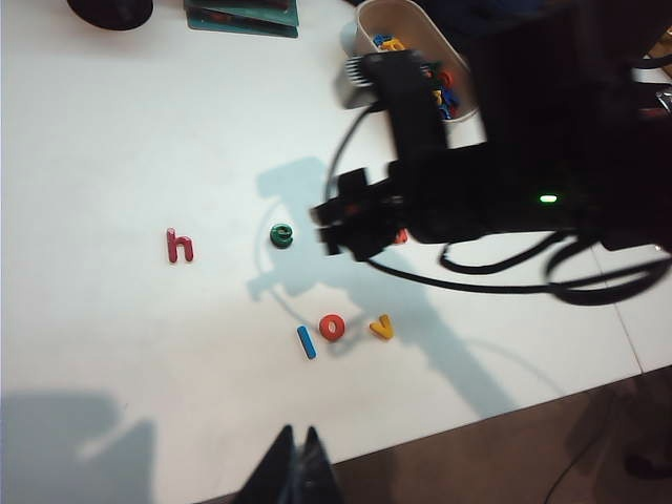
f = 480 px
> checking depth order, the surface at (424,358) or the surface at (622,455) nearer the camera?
The surface at (424,358).
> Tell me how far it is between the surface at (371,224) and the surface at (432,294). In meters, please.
0.240 meters.
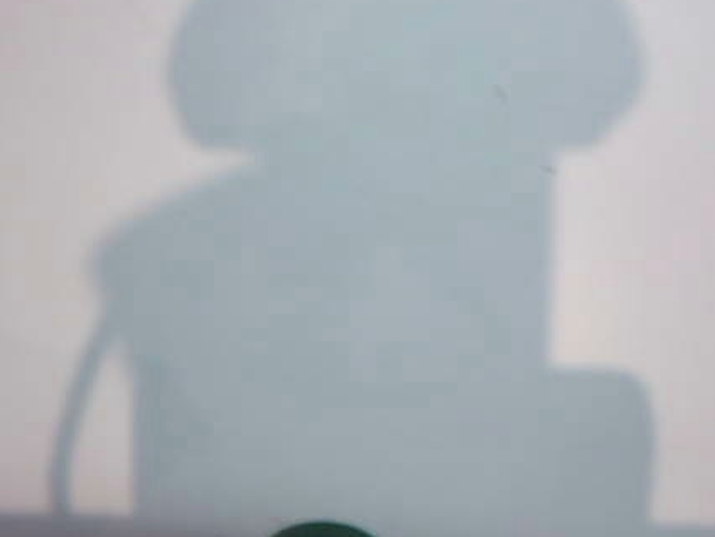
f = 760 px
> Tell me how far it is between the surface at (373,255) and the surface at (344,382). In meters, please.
0.024 meters.
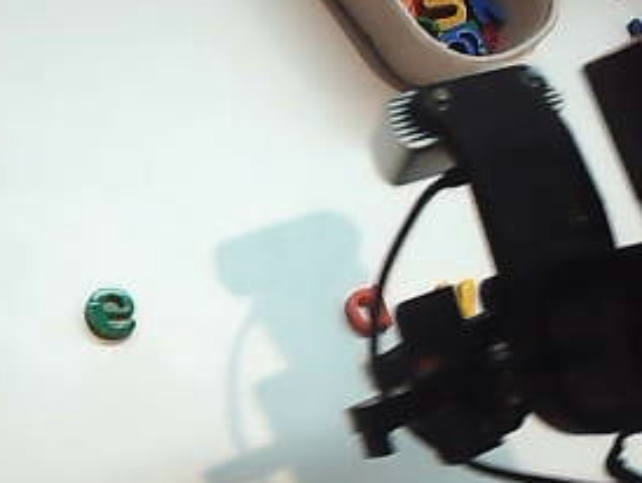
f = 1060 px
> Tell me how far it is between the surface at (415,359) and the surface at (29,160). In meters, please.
0.228 meters.
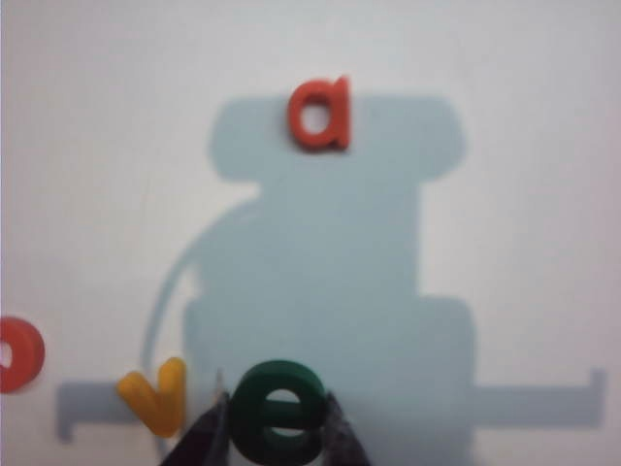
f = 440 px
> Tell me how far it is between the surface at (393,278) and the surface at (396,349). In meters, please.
0.024 meters.
